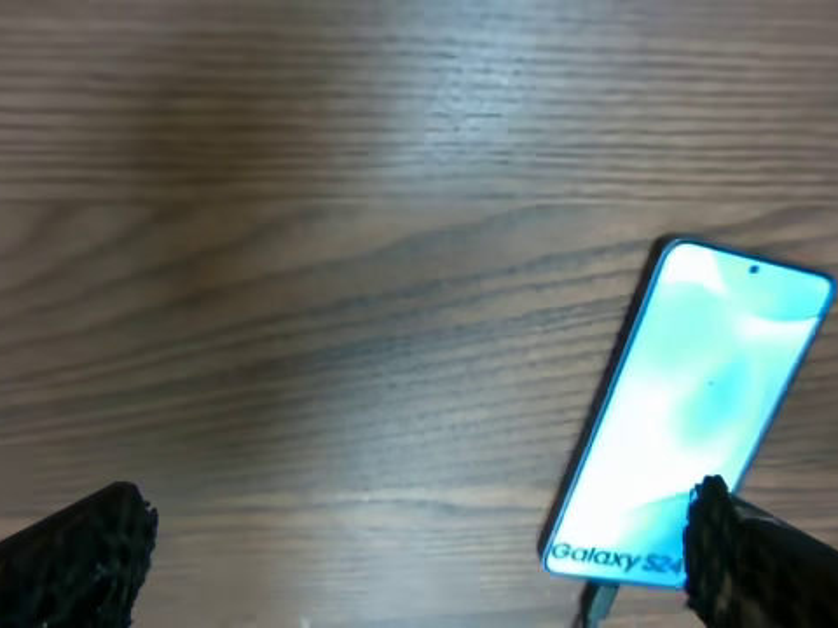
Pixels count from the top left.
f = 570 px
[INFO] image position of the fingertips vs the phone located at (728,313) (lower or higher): lower
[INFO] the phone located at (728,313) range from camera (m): 0.218
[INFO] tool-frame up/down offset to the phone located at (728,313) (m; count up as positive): -0.023
